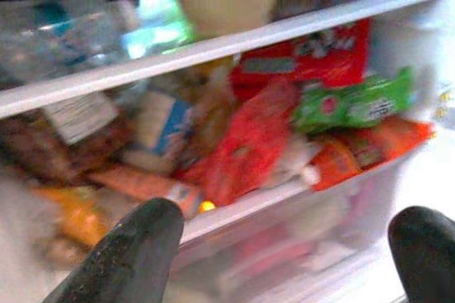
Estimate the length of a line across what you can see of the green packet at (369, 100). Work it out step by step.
Physical size ≈ 17.1 cm
Edge pixels: (291, 118), (412, 91)
Size in pixels = √((412 − 291)² + (118 − 91)²) = 124 px
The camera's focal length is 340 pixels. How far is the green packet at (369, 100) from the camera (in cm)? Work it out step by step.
Distance from the camera = focal length × physical size / size in pixels = 340 × 17.1 / 124 = 46.9 cm
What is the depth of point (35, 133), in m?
0.367
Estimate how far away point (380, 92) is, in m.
0.469
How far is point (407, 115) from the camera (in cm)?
54.3
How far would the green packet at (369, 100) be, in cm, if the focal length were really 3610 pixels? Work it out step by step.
Distance from the camera = focal length × physical size / size in pixels = 3610 × 17.1 / 124 = 497.8 cm
